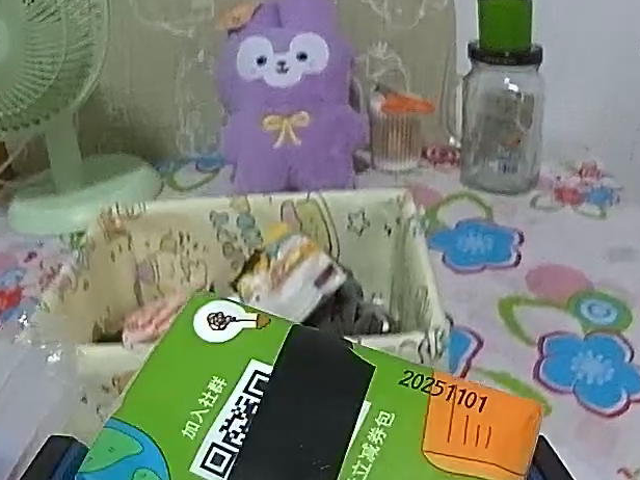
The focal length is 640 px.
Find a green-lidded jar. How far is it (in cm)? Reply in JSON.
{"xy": [501, 83], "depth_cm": 54.0}
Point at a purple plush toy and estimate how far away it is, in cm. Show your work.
Position in the image: (293, 130)
Edges: (220, 96), (350, 86)
Apparent size = sqrt((350 - 220)^2 + (96 - 86)^2) = 130 px
Physical size ≈ 12.8 cm
Distance from the camera = focal length * physical size / apparent size = 640 * 12.8 / 130 = 63.0 cm
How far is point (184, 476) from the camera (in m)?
0.102
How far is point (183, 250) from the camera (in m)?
0.404
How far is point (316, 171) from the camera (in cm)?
59.7
